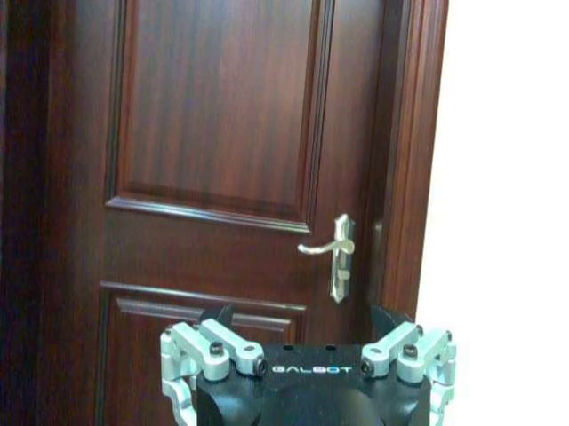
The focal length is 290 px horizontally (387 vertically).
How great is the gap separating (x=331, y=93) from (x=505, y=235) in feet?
1.33

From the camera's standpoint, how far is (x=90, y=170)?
1.976ft

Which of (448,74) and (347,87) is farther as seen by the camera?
(347,87)

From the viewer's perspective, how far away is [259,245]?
62.8 cm

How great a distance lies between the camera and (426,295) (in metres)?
0.56

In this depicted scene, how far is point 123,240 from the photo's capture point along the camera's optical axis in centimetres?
61.2

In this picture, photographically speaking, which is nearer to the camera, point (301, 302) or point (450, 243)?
point (450, 243)

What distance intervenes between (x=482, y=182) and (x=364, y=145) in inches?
9.12

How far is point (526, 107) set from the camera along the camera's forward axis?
55.4cm

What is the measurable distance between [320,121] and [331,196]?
12.4 centimetres

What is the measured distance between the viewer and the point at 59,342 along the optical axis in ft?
2.01

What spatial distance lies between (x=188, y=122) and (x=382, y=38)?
1.429 ft

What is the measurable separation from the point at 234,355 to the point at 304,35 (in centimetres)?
59.1

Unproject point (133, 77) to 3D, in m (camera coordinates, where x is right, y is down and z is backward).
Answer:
(-0.319, -0.217, -0.603)

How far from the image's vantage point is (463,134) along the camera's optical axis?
549mm

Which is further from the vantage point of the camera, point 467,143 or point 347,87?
point 347,87

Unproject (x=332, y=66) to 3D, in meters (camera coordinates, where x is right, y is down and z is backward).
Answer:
(0.098, -0.243, -0.623)

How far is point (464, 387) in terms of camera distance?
56.6 cm

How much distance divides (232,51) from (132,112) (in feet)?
0.76

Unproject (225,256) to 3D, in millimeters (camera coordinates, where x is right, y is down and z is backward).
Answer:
(-133, 66, -625)

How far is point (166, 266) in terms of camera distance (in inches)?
24.39
